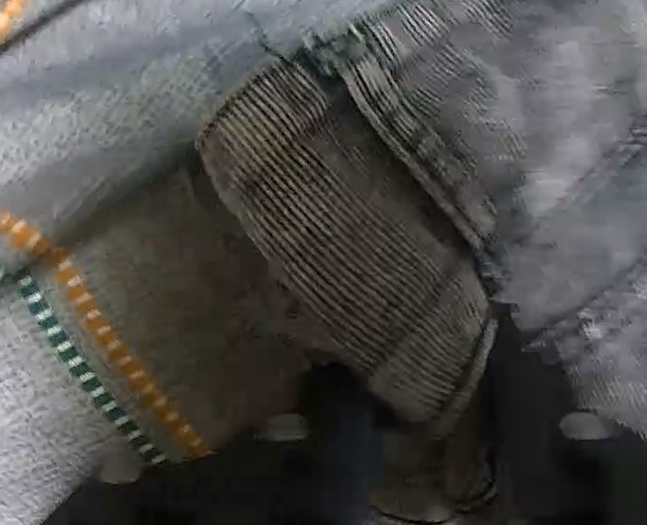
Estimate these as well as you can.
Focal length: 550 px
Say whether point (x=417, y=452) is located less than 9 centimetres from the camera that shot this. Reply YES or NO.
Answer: NO.
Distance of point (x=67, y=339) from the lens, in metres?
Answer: 0.115 metres.
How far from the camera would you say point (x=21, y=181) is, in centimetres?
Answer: 10.3 centimetres.
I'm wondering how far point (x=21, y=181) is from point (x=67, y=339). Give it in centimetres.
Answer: 3.6 centimetres.
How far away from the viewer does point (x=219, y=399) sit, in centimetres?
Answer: 12.8 centimetres.
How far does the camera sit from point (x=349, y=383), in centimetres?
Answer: 10.5 centimetres.
